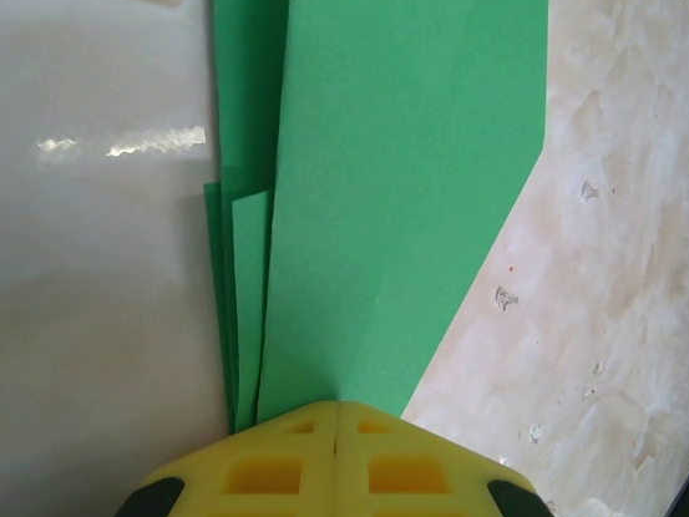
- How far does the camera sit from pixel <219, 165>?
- 7 centimetres
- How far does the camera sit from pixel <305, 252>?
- 8 centimetres
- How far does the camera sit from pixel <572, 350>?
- 17 centimetres
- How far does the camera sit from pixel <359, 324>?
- 9 centimetres
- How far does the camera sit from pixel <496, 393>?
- 14 centimetres
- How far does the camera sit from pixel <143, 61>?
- 6 centimetres
